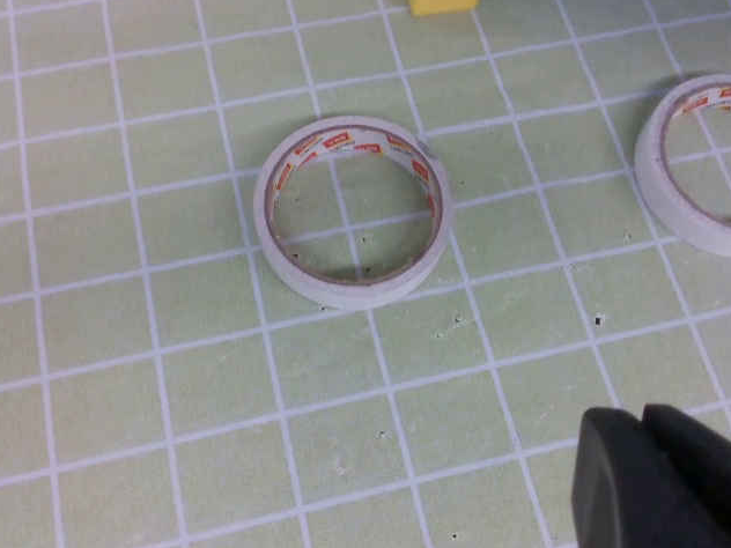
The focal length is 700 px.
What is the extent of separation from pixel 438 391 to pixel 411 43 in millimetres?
216

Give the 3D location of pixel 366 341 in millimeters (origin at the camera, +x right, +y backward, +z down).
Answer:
(0, -349, 34)

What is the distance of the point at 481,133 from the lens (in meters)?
0.405

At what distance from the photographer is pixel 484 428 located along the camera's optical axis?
335mm

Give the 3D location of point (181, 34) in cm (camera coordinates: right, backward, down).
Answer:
(-10.9, -42.2, -14.2)

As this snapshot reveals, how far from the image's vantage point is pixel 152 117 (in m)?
0.397

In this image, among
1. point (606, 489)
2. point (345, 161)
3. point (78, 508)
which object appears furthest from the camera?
point (345, 161)

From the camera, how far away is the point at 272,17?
1.415 feet

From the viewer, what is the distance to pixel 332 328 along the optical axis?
13.81 inches

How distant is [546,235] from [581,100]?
9.5 cm

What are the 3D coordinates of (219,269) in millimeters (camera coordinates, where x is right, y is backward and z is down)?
(-75, -361, -2)

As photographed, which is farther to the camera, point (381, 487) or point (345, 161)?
point (345, 161)

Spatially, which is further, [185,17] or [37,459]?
[185,17]

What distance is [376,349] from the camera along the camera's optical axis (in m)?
0.348

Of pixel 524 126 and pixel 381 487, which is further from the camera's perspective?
pixel 524 126

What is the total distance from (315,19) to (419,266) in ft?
0.601

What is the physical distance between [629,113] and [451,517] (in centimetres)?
25.4

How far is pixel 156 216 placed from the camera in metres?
0.371

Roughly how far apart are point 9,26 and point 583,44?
34.3 centimetres

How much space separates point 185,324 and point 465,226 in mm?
155

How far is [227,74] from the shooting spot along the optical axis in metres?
0.412

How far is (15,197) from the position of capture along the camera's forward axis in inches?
14.63

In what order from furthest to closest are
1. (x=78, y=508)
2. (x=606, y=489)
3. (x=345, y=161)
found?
(x=345, y=161), (x=78, y=508), (x=606, y=489)
